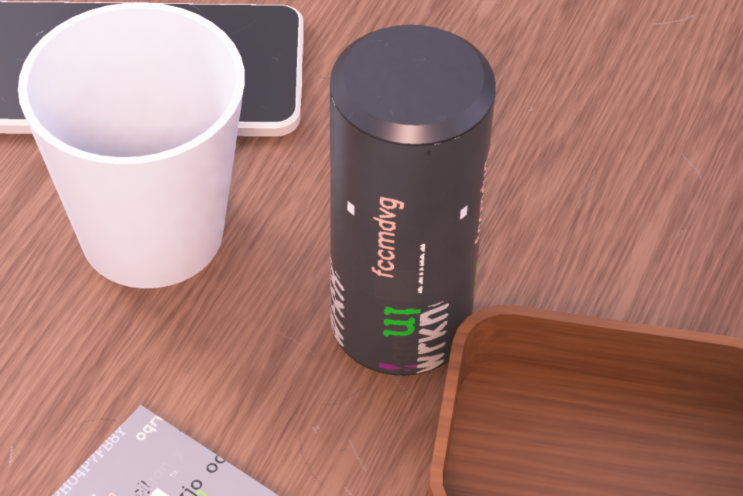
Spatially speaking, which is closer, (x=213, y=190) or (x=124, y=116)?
(x=213, y=190)

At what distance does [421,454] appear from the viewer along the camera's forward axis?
1.980 feet

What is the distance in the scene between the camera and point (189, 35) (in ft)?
2.053

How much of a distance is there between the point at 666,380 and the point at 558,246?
0.251 feet

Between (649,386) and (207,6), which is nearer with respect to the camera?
(649,386)

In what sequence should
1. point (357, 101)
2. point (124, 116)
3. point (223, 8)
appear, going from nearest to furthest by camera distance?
point (357, 101) → point (124, 116) → point (223, 8)

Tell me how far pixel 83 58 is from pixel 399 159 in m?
0.160

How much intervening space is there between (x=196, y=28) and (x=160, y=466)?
0.528ft

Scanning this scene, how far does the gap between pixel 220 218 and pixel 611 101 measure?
182 mm

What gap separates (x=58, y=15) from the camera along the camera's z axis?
0.731 meters

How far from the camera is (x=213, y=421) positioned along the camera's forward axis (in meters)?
0.611

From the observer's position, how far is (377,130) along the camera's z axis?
0.523 meters

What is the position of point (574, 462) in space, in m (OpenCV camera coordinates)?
(0.072, 0.076, 0.599)

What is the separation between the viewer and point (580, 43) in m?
0.737

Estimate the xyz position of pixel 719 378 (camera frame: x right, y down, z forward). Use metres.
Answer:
(0.126, 0.047, 0.611)

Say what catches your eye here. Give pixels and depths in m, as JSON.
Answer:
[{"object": "cup", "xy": [135, 110], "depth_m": 0.655}]

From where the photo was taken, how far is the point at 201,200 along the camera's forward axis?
612mm

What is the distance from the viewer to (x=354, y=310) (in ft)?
1.969
